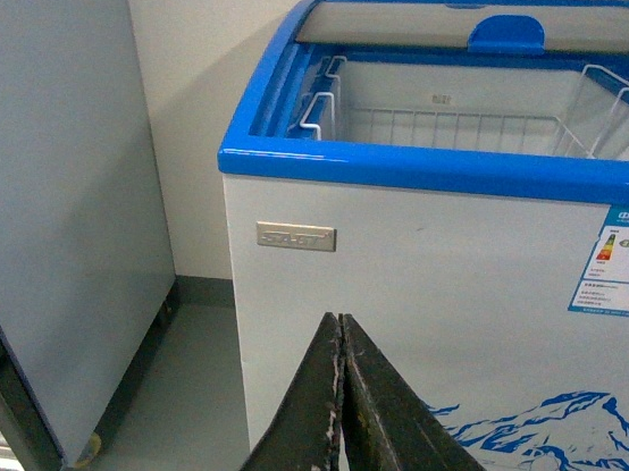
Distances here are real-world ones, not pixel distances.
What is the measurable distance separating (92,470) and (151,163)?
0.630 metres

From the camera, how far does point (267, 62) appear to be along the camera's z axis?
1.563 feet

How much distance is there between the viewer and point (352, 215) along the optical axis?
0.379 m

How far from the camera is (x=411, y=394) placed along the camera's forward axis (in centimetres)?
7.5

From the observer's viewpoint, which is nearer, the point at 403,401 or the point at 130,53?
the point at 403,401

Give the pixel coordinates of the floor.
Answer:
(183, 411)

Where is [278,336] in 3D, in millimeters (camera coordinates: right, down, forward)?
(-37, 104, 467)

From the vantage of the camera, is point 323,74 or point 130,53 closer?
point 323,74

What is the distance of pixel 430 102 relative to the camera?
0.821 m

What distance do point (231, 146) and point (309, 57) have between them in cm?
23.6

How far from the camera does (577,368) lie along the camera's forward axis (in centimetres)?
43.1

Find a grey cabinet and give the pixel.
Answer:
(47, 183)

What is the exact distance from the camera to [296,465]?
0.196 ft

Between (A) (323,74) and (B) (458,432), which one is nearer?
(B) (458,432)

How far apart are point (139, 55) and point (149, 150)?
0.640 feet

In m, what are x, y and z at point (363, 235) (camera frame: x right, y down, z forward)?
(0.042, 0.000, 0.388)

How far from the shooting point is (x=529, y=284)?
38.9cm

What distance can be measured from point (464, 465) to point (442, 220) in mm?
321

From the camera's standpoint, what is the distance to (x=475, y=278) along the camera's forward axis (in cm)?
39.4
